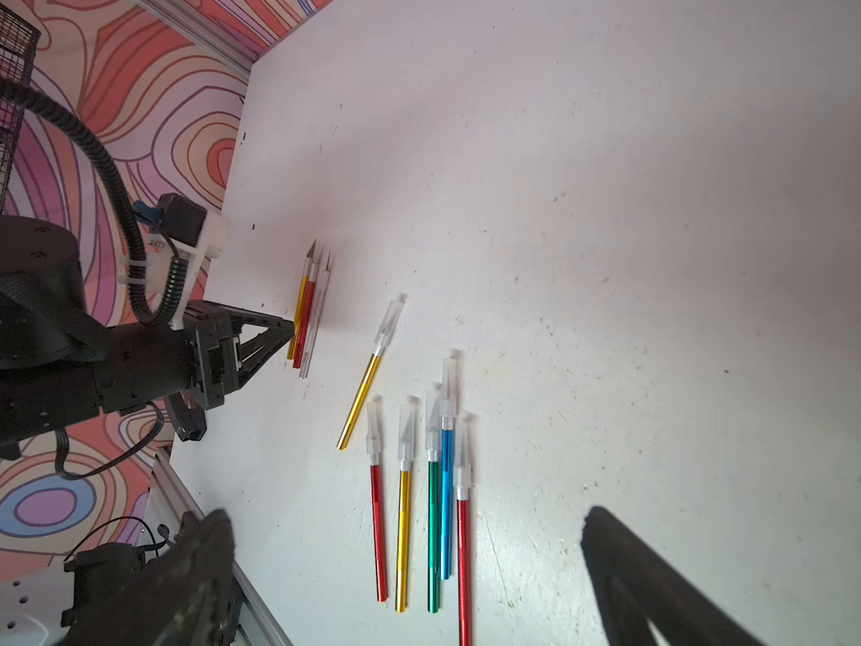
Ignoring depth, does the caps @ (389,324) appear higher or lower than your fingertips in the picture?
Higher
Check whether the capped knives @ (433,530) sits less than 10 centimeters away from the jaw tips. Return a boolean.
False
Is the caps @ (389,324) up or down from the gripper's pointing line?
down
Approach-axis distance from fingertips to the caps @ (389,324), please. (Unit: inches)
9.3
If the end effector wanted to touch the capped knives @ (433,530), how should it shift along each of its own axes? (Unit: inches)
0.6 right, then 6.1 down, then 4.3 forward
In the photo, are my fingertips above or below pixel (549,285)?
Below
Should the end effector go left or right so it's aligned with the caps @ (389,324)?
left
